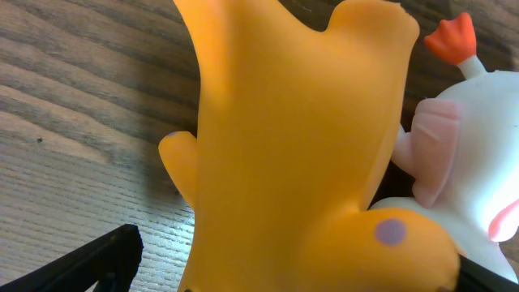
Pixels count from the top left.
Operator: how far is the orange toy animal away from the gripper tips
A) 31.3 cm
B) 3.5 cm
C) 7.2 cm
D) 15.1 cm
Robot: B
